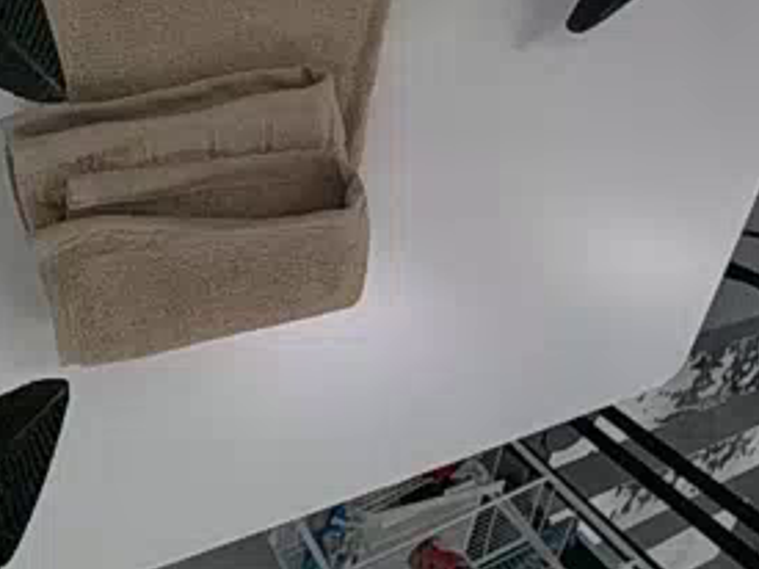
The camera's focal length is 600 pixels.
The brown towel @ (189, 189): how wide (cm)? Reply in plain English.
To fit around the brown towel @ (189, 189), the fingers should spread 15.7 cm.
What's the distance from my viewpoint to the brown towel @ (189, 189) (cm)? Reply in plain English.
From where the picture was taken, the brown towel @ (189, 189) is about 28.7 cm away.
